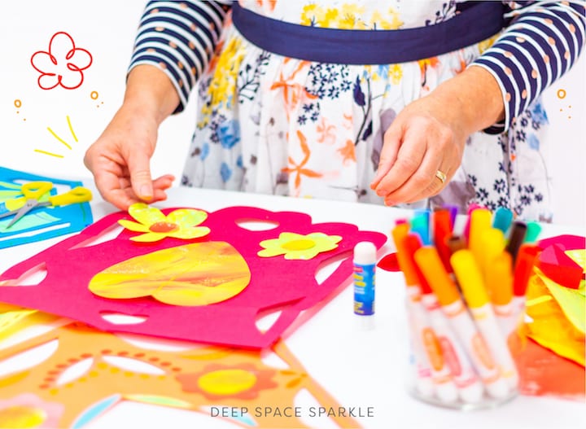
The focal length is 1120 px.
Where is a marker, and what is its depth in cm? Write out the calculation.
Location: (424, 325)
Opposite edges: (395, 227), (447, 401)
Size in the image = √((447 - 395)² + (401 - 227)²) = 182 px
Physical size ≈ 14.6 cm
Distance = focal length · physical size / size in the image = 1120 · 14.6 / 182 = 89.8 cm
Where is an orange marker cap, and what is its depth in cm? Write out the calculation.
Location: (410, 251)
Opposite edges: (408, 234), (425, 293)
Size in the image = √((425 - 408)² + (293 - 234)²) = 61 px
Physical size ≈ 4.9 cm
Distance = focal length · physical size / size in the image = 1120 · 4.9 / 61 = 90.0 cm
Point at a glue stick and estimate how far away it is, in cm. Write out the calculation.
Location: (364, 277)
Opposite edges: (364, 315), (365, 241)
Size in the image = √((365 - 364)² + (315 - 241)²) = 74 px
Physical size ≈ 6.9 cm
Distance = focal length · physical size / size in the image = 1120 · 6.9 / 74 = 104.4 cm
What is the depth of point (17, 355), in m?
1.006
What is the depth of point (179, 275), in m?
1.153
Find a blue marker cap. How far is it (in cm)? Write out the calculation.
Location: (422, 225)
Opposite edges: (418, 210), (426, 245)
Size in the image = √((426 - 418)² + (245 - 210)²) = 36 px
Physical size ≈ 2.9 cm
Distance = focal length · physical size / size in the image = 1120 · 2.9 / 36 = 90.2 cm
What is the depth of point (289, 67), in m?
1.495
